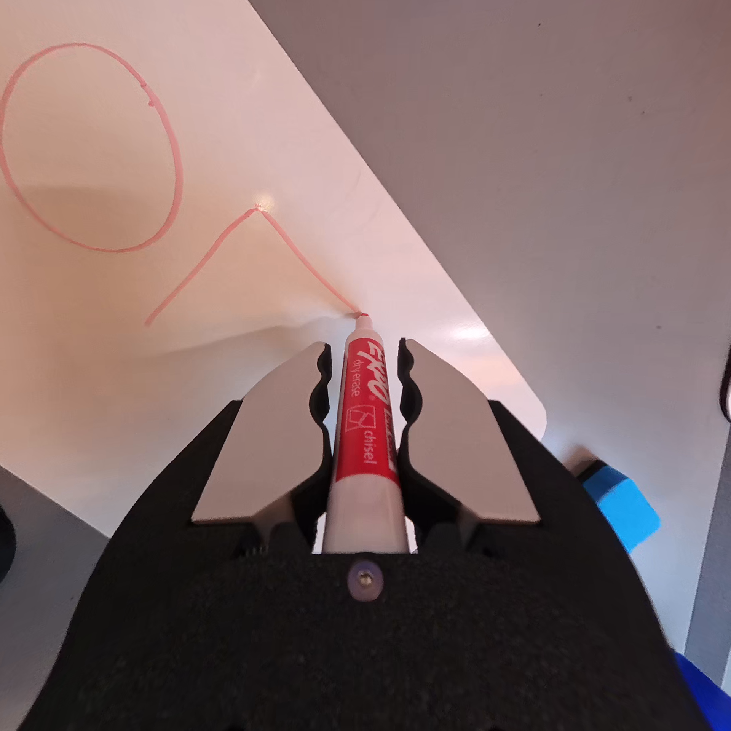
Is point <603, 433> or is point <13, 365> the farther one from the camera?
=> When point <603, 433> and point <13, 365> are compared by camera distance, the farther is point <603, 433>.
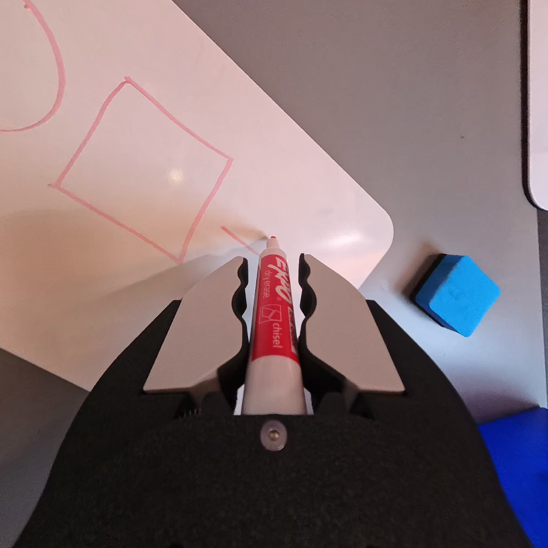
Is the whiteboard at <267, 148> or is the marker at <274, 311> the farther one from the camera?
=> When the whiteboard at <267, 148> and the marker at <274, 311> are compared by camera distance, the farther is the whiteboard.
